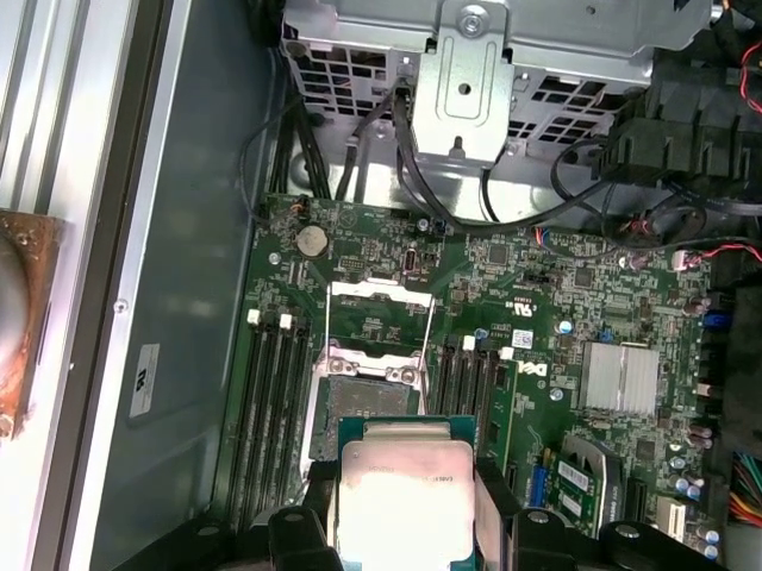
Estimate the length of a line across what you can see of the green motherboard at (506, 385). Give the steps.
Physical size ≈ 30.0 cm
Endpoints: (233, 358), (694, 405)
Size in the image = sqrt((694 - 233)^2 + (405 - 358)^2) = 463 px
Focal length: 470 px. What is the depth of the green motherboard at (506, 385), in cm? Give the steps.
Depth = focal length * physical size / size in the image = 470 * 30.0 / 463 = 30.5 cm
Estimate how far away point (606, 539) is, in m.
0.10
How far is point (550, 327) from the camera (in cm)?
30.8
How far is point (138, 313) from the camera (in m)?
0.17
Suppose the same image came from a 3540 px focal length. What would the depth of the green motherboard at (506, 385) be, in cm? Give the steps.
Depth = focal length * physical size / size in the image = 3540 * 30.0 / 463 = 229.4 cm
